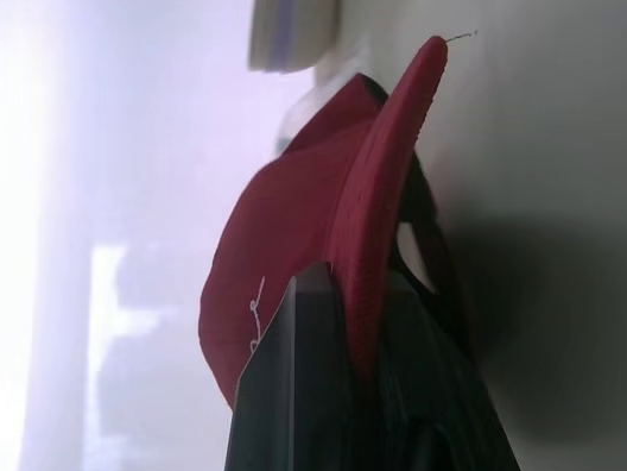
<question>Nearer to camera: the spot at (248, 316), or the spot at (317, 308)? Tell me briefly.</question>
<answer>I'd say the spot at (317, 308).</answer>
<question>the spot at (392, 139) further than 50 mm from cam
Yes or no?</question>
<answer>yes</answer>
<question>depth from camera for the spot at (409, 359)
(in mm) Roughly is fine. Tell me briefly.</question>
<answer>That's 65 mm.</answer>
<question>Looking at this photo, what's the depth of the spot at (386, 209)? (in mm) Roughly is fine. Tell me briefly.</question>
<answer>About 76 mm from the camera.</answer>
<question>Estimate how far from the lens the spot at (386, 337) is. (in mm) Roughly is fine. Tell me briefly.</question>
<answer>The spot at (386, 337) sits about 68 mm away.</answer>
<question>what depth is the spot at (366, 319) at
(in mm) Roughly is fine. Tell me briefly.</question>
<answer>The depth is 69 mm.</answer>
